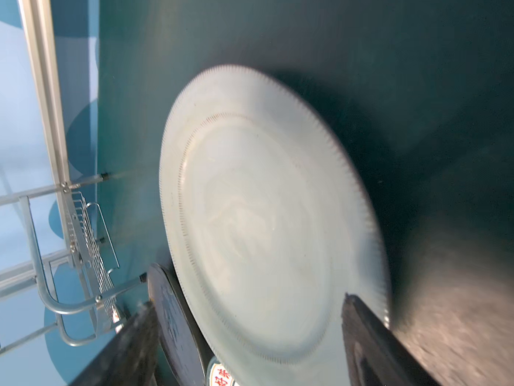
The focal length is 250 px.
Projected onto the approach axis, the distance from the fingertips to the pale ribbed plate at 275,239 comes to 6 cm.
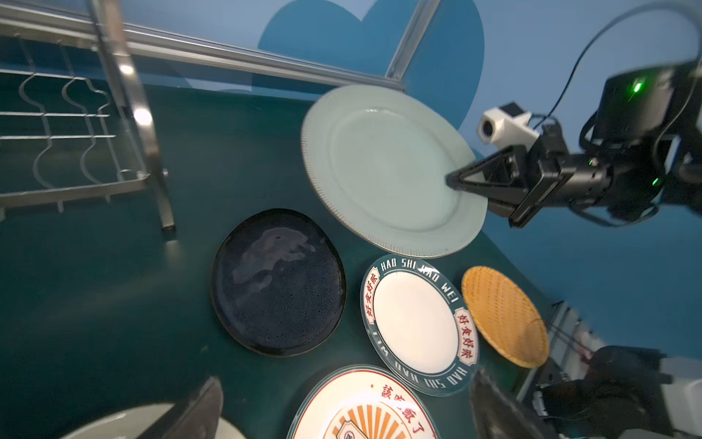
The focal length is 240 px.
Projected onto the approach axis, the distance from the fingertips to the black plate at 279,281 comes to 20 cm.
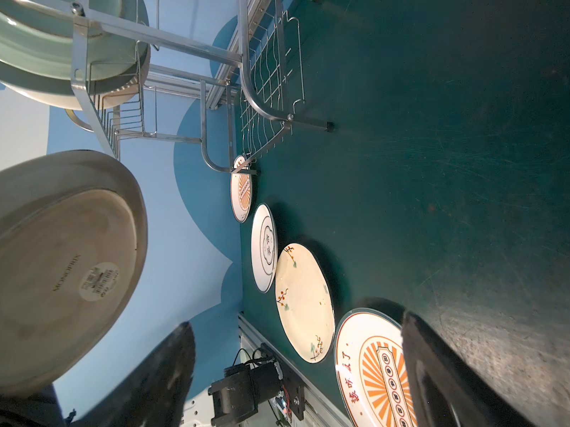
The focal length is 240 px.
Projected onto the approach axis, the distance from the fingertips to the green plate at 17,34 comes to 22 cm.
